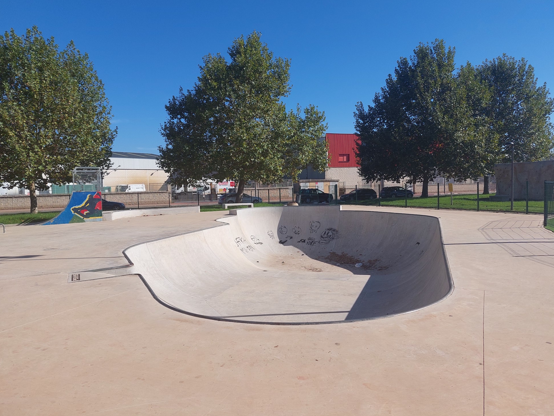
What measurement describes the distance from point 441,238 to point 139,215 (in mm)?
17032

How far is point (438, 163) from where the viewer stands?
2889 centimetres

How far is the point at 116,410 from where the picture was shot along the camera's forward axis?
9.45 feet

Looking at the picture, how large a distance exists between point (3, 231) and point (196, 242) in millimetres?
8065

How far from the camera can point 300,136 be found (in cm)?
2451

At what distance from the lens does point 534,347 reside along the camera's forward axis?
366 cm

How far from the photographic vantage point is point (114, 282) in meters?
6.81

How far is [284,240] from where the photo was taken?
16.1m

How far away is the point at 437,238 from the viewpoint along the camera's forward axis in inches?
417

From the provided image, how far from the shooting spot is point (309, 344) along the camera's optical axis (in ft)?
13.0

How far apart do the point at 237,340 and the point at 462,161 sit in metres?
28.7

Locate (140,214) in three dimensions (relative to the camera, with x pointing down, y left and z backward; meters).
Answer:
(0.37, 8.02, -21.73)

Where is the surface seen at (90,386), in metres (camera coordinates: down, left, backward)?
(1.56, 1.63, -3.23)

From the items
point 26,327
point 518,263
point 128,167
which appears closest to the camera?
point 26,327

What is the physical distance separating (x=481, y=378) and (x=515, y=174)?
2827cm

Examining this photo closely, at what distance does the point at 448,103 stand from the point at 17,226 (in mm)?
29227

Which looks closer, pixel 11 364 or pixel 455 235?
pixel 11 364

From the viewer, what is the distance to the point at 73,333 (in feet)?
14.7

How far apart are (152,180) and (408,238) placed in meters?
46.5

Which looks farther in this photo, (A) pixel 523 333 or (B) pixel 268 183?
(B) pixel 268 183

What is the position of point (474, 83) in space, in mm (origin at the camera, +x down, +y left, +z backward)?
(-10154, -16117, -29714)

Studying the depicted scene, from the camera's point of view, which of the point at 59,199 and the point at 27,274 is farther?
the point at 59,199

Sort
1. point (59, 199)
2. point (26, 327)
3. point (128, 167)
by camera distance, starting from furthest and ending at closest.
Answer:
1. point (128, 167)
2. point (59, 199)
3. point (26, 327)
